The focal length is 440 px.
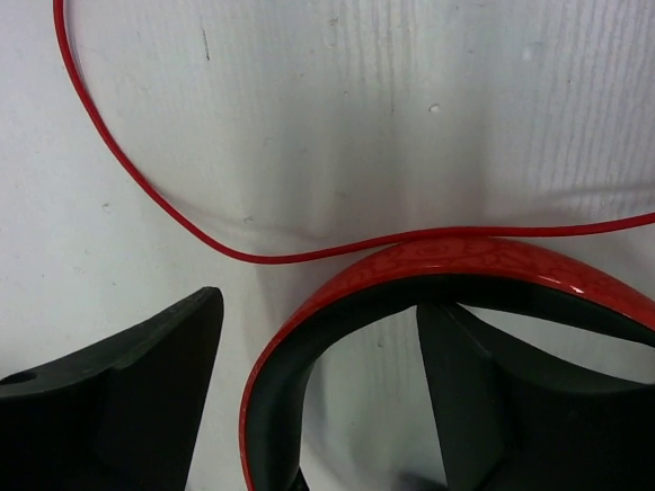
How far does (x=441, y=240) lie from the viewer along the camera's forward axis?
14.2 centimetres

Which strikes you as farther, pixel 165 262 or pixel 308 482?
pixel 308 482

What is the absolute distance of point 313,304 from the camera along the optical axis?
0.139 metres

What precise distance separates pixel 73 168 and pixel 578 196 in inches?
7.22

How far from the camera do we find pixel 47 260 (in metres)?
0.201

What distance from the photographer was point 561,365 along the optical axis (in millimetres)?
81

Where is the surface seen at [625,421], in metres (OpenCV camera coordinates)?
(0.033, 0.019, 0.047)

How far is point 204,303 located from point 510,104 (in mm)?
108

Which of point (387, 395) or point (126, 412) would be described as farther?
point (387, 395)

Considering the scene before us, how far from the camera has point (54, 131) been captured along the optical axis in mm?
170

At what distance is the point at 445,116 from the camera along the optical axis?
133mm

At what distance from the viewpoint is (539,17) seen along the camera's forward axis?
0.116 meters

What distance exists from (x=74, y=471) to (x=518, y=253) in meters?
0.113

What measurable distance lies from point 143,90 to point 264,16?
2.02 inches

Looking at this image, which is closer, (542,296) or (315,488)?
(542,296)

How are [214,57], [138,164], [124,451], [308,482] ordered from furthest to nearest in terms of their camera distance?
[308,482] → [138,164] → [214,57] → [124,451]

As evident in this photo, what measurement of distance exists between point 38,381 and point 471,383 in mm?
81

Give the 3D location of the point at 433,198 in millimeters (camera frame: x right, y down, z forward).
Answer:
(35, -15, 145)

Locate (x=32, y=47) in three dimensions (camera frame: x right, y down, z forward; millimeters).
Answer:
(-104, -70, 156)

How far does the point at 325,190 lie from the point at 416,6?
6.3 centimetres

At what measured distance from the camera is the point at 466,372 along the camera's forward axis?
9.7 centimetres

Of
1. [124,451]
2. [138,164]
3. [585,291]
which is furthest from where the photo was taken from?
[138,164]

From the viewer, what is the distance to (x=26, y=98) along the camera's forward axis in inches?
6.54
